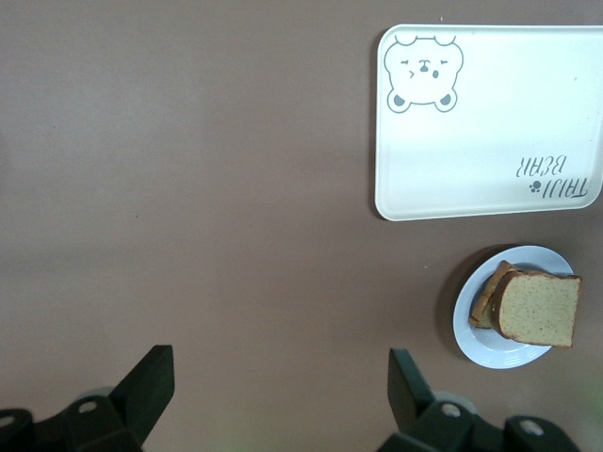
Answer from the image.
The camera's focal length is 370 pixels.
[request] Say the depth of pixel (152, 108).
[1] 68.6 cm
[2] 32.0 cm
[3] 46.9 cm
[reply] 3
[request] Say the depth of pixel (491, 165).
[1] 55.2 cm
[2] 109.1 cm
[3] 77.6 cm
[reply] 1
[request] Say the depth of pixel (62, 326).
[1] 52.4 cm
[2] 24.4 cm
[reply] 1
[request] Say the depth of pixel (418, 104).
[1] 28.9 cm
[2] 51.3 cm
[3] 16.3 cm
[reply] 2
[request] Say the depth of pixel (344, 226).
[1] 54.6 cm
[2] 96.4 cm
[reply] 1
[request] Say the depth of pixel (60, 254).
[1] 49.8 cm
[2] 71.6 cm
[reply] 1
